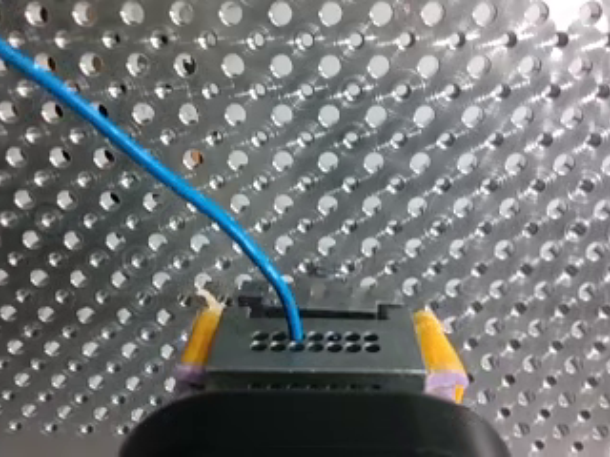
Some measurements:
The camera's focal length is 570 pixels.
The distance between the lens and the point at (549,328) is 27.6 cm.
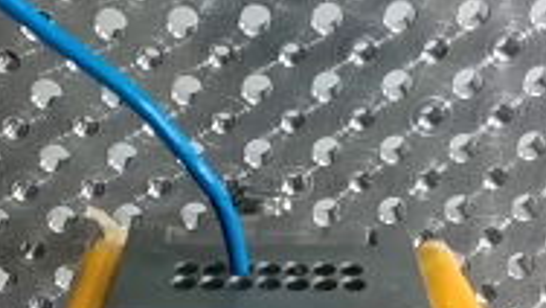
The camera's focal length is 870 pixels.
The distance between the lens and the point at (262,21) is 24.2 cm.
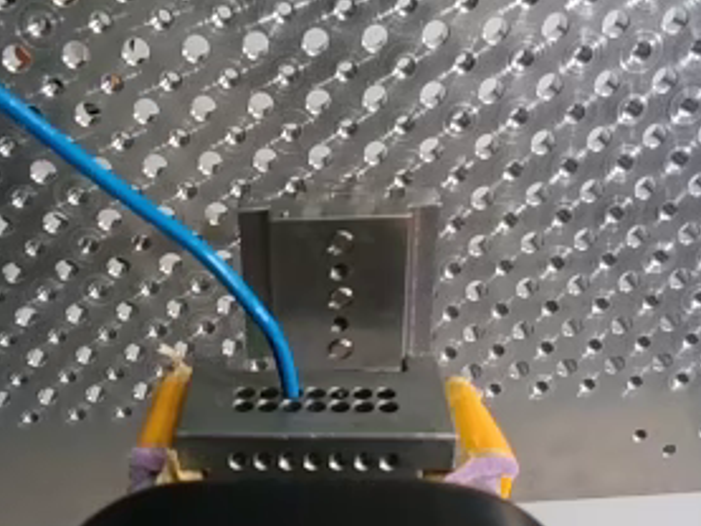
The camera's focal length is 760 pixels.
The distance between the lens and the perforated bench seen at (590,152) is 28.7 cm.
